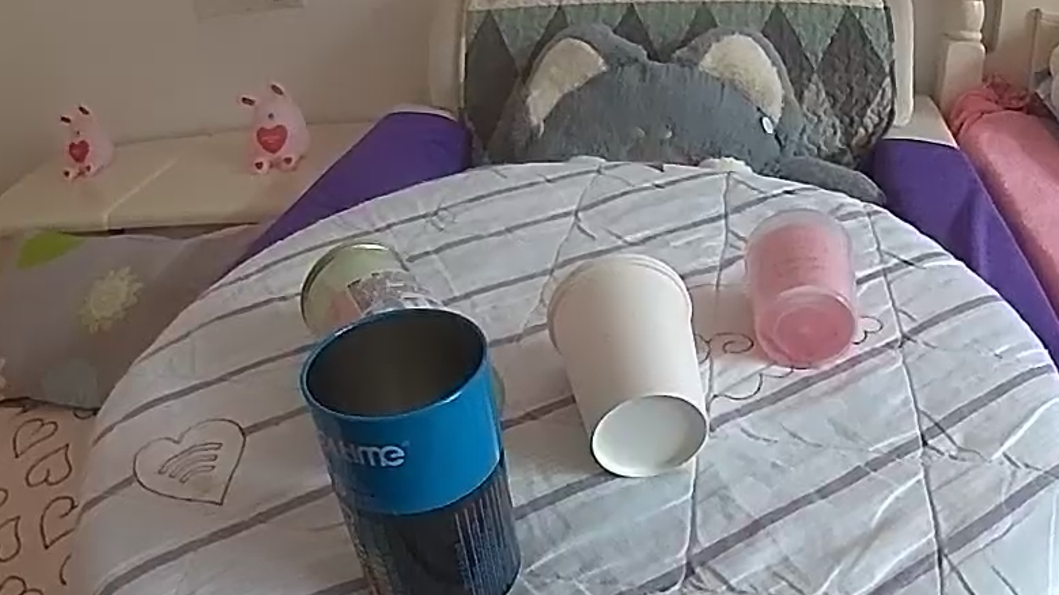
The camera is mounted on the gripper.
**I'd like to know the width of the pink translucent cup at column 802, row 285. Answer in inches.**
2.2 inches wide.

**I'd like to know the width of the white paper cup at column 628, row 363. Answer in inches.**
2.4 inches wide.

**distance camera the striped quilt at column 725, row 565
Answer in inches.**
Its depth is about 13.3 inches.

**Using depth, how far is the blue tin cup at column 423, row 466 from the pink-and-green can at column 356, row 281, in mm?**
Best guess: 176 millimeters.

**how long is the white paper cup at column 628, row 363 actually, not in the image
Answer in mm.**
110 millimeters or so.

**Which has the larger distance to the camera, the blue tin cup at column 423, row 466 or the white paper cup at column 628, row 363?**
The white paper cup lies farther out.

